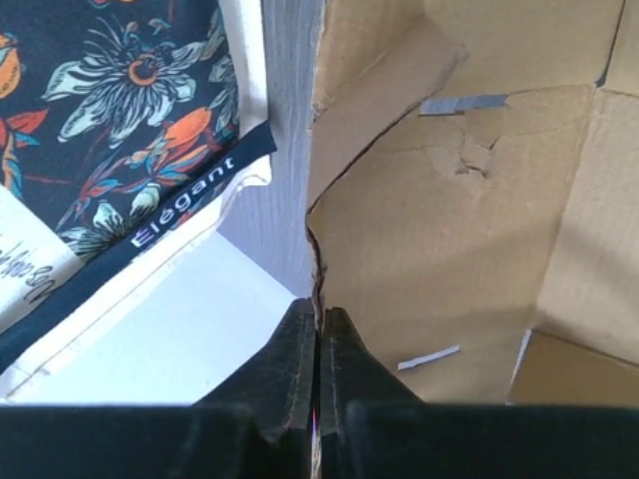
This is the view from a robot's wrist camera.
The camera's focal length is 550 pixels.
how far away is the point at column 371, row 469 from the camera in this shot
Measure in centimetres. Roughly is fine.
3 centimetres
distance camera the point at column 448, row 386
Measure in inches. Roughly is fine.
9 inches
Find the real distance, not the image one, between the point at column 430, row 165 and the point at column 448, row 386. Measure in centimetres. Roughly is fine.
10 centimetres
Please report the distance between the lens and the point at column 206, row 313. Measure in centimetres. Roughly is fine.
76 centimetres
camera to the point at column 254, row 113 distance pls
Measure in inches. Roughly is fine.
14 inches
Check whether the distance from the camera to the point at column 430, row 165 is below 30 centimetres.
yes
